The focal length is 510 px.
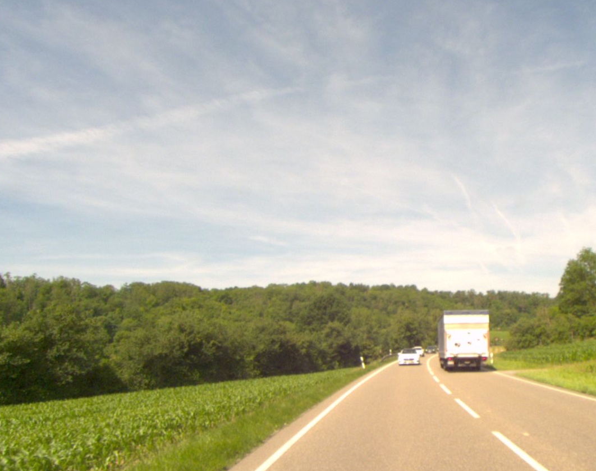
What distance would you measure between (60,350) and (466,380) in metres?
45.1

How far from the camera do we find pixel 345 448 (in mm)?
8074

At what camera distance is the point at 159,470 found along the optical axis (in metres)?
7.32

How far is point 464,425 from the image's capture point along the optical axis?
31.5 ft

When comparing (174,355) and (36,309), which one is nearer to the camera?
(36,309)

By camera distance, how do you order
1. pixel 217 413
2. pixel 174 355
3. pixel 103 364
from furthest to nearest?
pixel 174 355
pixel 103 364
pixel 217 413

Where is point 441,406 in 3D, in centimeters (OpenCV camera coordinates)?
(401, 461, 1321)

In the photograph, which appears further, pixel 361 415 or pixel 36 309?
pixel 36 309

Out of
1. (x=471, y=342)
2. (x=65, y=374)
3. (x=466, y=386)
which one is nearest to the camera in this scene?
(x=466, y=386)

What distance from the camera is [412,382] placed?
2257 cm

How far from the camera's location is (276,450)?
8.23 m

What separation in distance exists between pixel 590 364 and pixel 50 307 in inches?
1997

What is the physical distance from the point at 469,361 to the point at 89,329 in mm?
42937

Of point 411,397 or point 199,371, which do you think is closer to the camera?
point 411,397

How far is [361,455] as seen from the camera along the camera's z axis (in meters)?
7.41

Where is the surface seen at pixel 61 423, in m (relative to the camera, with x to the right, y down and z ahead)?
(-8.78, 7.13, 20.06)

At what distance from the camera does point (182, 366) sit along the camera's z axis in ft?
221

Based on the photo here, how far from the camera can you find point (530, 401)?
13.1 metres

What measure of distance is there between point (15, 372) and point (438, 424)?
53.3 meters

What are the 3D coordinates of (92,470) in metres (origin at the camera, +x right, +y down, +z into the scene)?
(-3.98, 4.60, 10.13)

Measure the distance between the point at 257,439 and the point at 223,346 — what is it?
66.3 meters

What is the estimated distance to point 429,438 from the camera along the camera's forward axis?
8474 mm

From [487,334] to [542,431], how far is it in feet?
61.6
